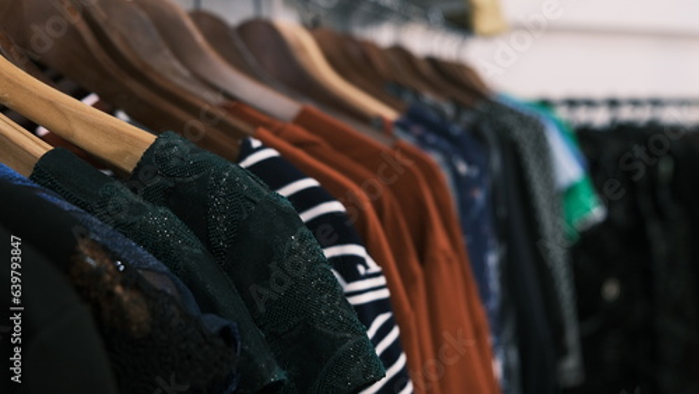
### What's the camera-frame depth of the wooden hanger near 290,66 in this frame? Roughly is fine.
About 1397 millimetres.

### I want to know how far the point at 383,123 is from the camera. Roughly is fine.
About 1355 millimetres.

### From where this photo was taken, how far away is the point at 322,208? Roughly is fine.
About 1047 millimetres.

